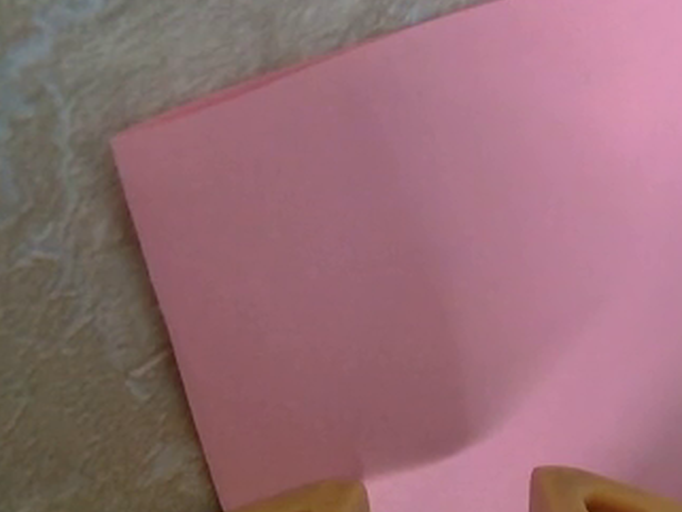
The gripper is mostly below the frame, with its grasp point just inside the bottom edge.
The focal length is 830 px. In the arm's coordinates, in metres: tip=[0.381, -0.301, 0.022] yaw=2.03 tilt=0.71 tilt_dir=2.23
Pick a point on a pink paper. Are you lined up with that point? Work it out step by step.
Pink paper: pixel (462, 251)
Going straight down, the gripper lands at: (411, 483)
Gap right in the image ≈ 0.007 m
Gap up in the image ≈ 0.028 m
Image right, in the arm's axes = (cos(yaw), sin(yaw)) = (cos(2.03), sin(2.03)) = (-0.443, 0.896)
Image up, in the arm's axes = (-sin(yaw), cos(yaw)) = (-0.896, -0.443)
Move = gap right × image right + gap up × image up = 0.007 × (-0.443, 0.896) + 0.028 × (-0.896, -0.443) = (-0.028, -0.006) m
Target = tip + move = (0.381, -0.301) + (-0.028, -0.006) = (0.353, -0.307) m
Length of the move = √((-0.028)² + (-0.006)²) = 0.029 m
Lined up (within 0.02 m)? 0.029 ≥ 0.02, so no
